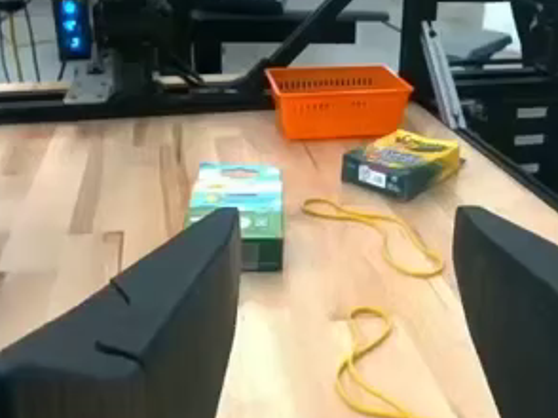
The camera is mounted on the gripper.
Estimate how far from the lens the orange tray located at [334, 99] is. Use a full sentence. The orange tray located at [334, 99] appears at a camera distance of 676 millimeters.
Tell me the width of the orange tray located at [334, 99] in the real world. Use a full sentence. The true width of the orange tray located at [334, 99] is 149 millimeters.
